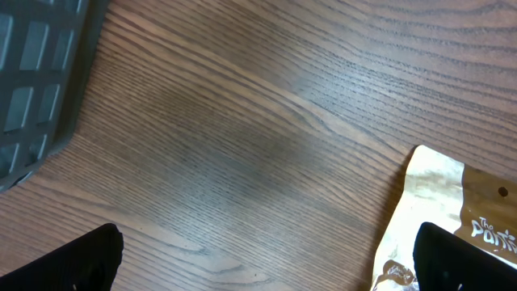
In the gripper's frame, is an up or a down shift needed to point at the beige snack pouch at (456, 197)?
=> down
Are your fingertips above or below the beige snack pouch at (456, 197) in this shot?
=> below
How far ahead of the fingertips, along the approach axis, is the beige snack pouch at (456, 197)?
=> 11.0 cm
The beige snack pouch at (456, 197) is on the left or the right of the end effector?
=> right
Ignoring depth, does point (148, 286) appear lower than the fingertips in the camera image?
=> yes
